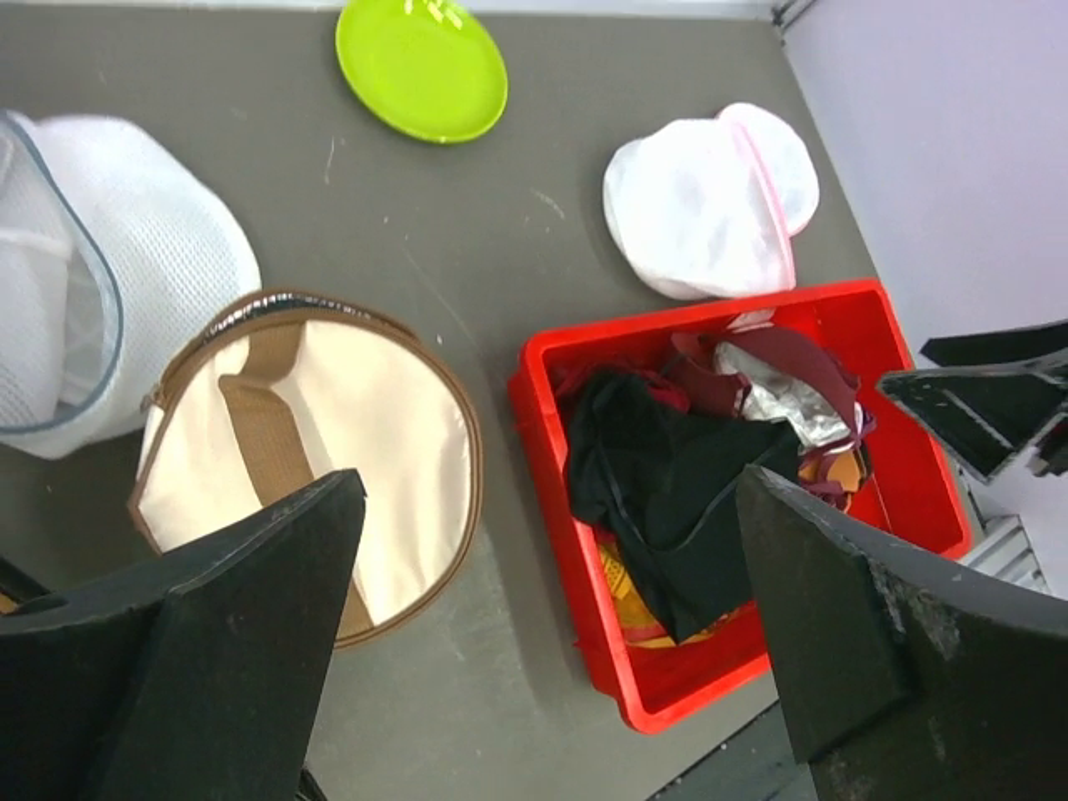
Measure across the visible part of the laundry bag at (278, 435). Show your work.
Physical size: about 16.8 cm
Edges: (164, 374), (471, 539)
Apparent size = sqrt((471 - 164)^2 + (539 - 374)^2) = 349 px
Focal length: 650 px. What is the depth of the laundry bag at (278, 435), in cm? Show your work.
Distance = focal length * physical size / apparent size = 650 * 16.8 / 349 = 31.3 cm
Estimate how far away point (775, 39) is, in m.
0.825
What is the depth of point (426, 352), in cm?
32.8
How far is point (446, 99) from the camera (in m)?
0.573
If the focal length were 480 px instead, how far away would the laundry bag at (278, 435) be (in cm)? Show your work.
Distance = focal length * physical size / apparent size = 480 * 16.8 / 349 = 23.1 cm
